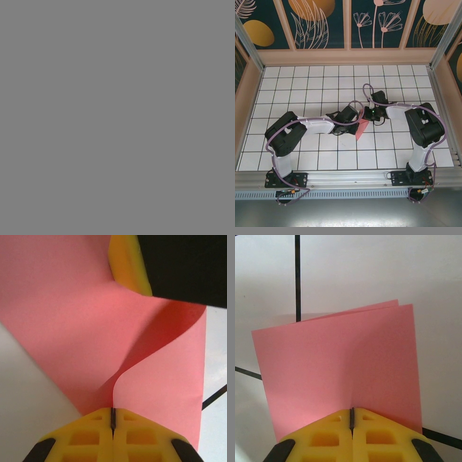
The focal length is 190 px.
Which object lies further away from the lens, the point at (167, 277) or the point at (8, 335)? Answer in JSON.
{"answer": "point at (8, 335)"}
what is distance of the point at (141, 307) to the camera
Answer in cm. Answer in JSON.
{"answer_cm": 10.6}
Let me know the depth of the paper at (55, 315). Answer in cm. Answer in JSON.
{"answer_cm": 9.4}
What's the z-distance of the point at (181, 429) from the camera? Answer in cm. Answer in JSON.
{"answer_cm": 10.9}
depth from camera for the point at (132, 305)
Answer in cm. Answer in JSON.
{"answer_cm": 10.5}
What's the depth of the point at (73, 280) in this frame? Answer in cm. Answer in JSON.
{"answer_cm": 9.7}
